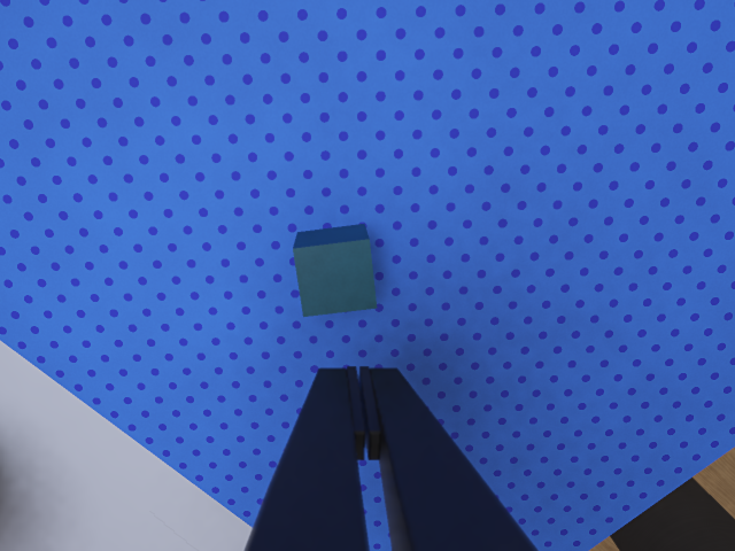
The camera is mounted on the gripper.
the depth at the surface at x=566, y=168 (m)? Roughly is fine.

0.19 meters

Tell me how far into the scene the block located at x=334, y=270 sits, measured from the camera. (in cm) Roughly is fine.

17 centimeters

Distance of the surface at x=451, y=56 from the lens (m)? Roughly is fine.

0.17 meters

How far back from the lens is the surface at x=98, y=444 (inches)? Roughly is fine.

8 inches

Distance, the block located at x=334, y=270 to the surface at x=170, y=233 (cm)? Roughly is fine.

7 centimeters

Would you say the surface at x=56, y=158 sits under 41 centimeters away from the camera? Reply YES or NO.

YES

